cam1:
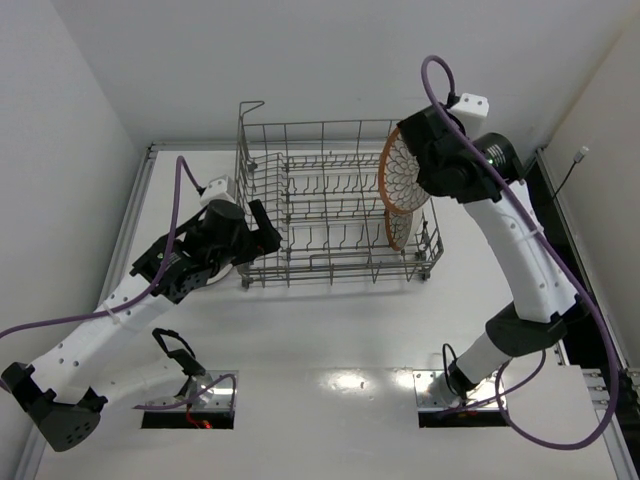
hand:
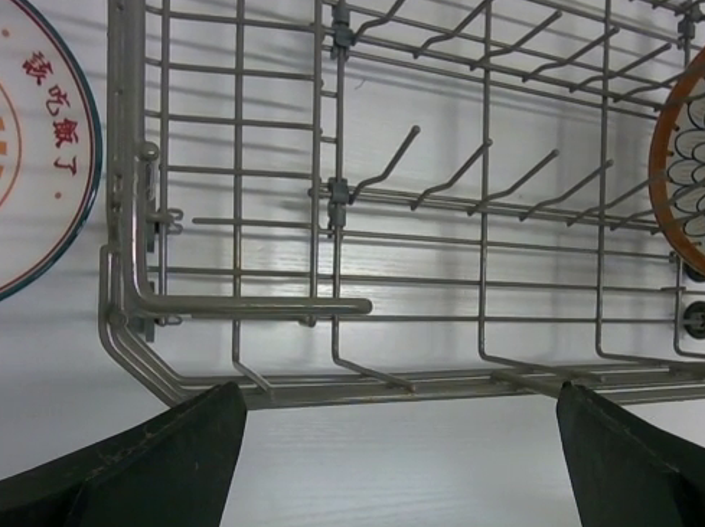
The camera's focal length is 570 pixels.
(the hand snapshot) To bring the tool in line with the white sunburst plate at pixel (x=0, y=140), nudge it left.
